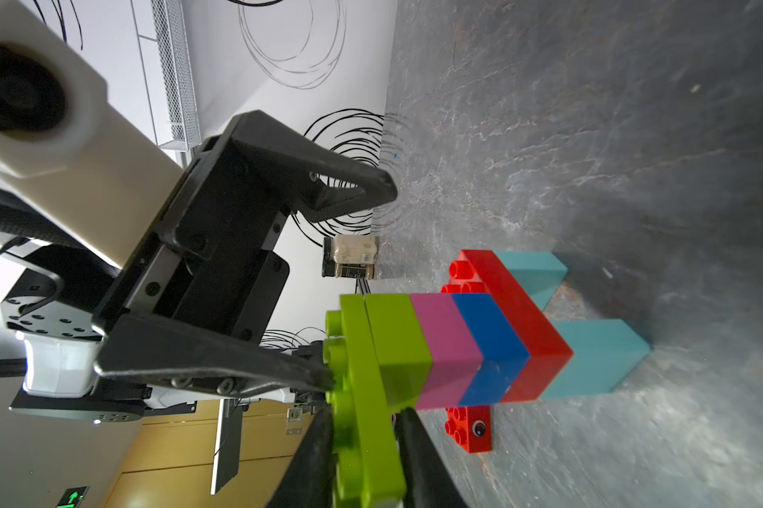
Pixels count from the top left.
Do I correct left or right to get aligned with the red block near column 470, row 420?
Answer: right
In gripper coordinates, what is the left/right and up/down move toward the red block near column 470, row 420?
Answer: right by 7.5 cm, down by 11.0 cm
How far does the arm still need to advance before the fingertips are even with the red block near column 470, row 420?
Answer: approx. 7.6 cm
